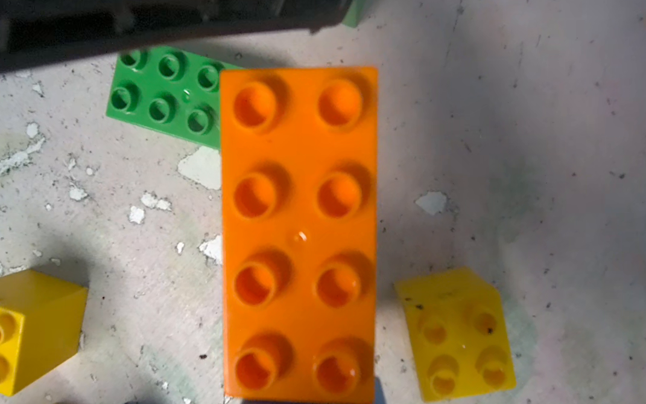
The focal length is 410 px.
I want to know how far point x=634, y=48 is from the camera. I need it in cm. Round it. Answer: Around 17 cm
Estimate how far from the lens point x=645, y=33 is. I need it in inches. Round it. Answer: Around 7 in
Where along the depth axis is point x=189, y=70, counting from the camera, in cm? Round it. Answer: Around 16 cm
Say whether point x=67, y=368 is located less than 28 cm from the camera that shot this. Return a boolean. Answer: True
